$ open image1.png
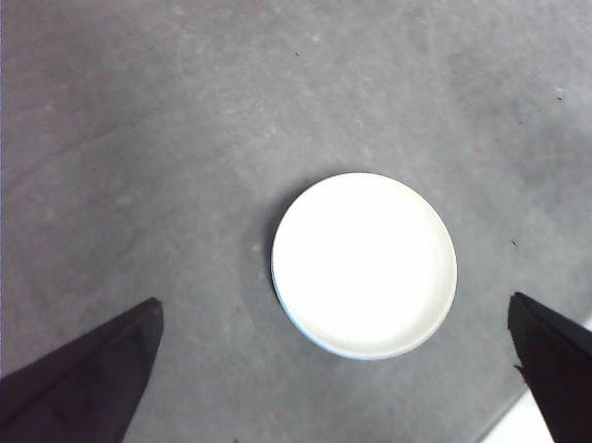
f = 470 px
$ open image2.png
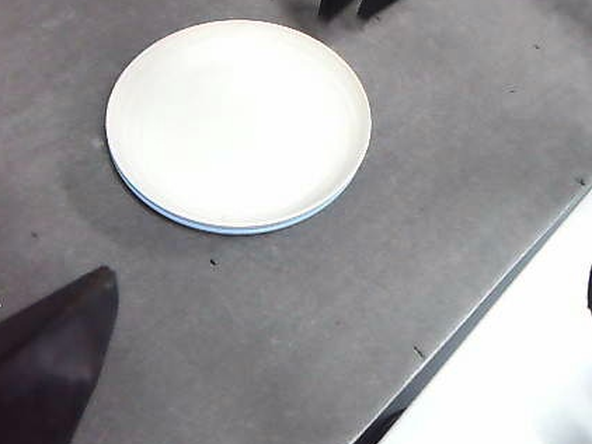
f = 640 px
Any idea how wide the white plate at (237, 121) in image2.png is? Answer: 20.7 cm.
